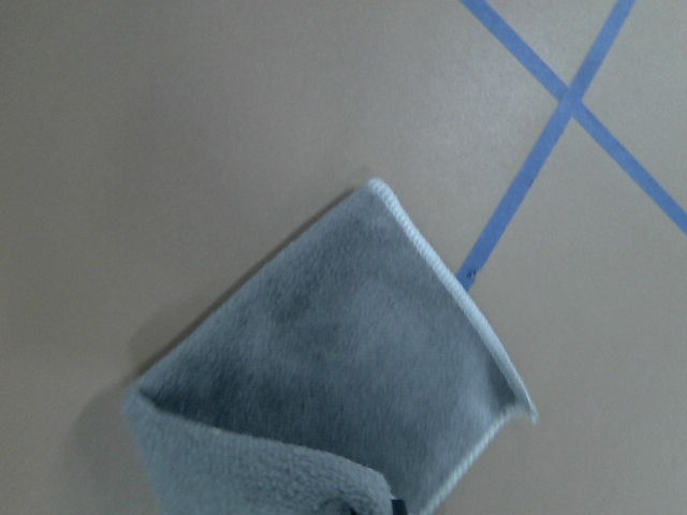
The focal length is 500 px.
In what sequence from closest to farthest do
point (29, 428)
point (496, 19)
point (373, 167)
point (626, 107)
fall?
point (29, 428) < point (373, 167) < point (496, 19) < point (626, 107)

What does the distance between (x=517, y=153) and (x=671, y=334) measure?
0.14 metres

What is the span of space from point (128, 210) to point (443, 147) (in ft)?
0.46

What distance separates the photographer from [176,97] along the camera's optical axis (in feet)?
0.64

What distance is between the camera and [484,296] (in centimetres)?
24.0

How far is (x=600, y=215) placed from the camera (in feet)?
0.88

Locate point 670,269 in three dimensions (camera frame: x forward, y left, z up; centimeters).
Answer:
(28.4, -18.7, -0.6)

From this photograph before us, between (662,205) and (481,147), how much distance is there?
12.3 cm

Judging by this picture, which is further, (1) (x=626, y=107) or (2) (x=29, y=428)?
(1) (x=626, y=107)

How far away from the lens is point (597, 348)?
0.27m

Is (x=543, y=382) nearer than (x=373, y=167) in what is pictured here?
No

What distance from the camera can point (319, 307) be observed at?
0.21 m

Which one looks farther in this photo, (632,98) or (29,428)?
(632,98)

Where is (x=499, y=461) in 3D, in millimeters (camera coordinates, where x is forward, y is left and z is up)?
(243, -76, -99)

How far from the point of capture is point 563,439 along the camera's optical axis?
0.850 feet

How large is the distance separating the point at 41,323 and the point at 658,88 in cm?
32.8

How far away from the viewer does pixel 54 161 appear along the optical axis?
183mm

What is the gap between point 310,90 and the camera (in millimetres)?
214

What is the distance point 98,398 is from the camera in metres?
0.19

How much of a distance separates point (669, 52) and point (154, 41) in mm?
278

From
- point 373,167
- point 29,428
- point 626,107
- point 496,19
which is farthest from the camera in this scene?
point 626,107

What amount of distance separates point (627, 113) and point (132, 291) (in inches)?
10.53

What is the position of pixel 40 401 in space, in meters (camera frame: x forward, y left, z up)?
(0.180, 0.110, -0.052)
